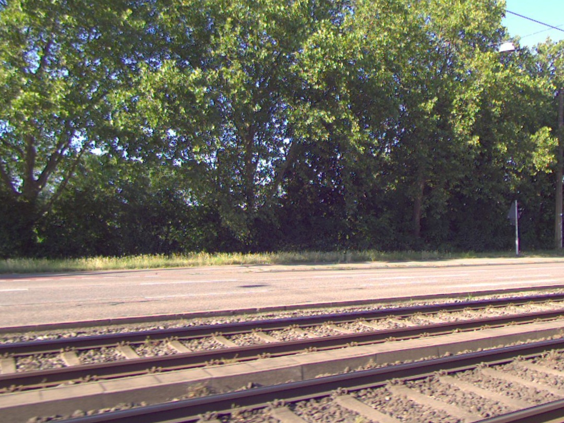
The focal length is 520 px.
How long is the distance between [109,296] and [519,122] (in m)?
31.0

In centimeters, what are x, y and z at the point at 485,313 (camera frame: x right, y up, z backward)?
(340, -163, -853)

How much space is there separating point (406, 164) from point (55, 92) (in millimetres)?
27945

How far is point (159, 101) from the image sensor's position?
2072 cm

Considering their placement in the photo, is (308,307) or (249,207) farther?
(249,207)

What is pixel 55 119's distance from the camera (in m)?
18.5

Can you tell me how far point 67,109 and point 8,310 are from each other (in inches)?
440

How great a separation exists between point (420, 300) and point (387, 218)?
23542 millimetres

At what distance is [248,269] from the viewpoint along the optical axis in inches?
794

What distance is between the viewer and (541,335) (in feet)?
24.5

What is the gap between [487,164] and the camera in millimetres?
32418

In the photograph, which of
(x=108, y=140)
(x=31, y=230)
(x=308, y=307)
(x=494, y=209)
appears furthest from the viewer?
(x=494, y=209)

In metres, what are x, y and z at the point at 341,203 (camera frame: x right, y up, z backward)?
(4.12, 0.53, -35.47)

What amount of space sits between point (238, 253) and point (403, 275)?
934 cm

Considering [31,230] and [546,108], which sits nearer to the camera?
[31,230]

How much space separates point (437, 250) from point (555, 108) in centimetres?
1496

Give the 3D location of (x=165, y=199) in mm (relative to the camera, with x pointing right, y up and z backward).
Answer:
(-6312, 625, -27989)

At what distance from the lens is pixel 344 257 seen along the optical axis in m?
26.5

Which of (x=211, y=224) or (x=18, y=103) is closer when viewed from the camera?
(x=18, y=103)

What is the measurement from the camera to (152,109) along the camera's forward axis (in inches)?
802

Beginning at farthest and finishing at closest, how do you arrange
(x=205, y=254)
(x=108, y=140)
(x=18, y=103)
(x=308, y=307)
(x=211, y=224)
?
(x=211, y=224), (x=205, y=254), (x=108, y=140), (x=18, y=103), (x=308, y=307)

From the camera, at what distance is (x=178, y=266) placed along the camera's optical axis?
20667mm

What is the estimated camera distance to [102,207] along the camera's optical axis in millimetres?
27931
